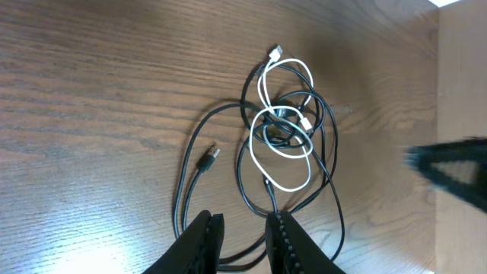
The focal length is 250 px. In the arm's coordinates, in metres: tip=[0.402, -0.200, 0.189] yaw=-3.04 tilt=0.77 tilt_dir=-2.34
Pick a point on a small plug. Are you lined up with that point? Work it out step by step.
Small plug: at (207, 160)
Spot straight below the gripper: (129, 170)
Gap right in the picture ≈ 0.084 m
Gap up in the picture ≈ 0.008 m
Picture right, in the arm's axes = (cos(yaw), sin(yaw)) = (cos(-3.04), sin(-3.04)) = (-0.995, -0.101)
Picture up, in the arm's axes = (-sin(yaw), cos(yaw)) = (0.101, -0.995)
Move = gap right × picture right + gap up × picture up = 0.084 × (-0.995, -0.101) + 0.008 × (0.101, -0.995) = (-0.083, -0.016) m
New position = tip + move = (0.402, -0.200) + (-0.083, -0.016) = (0.319, -0.216) m
Distance to move = √((-0.083)² + (-0.016)²) = 0.085 m
Lined up (within 0.02 m)? 0.085 ≥ 0.02, so no
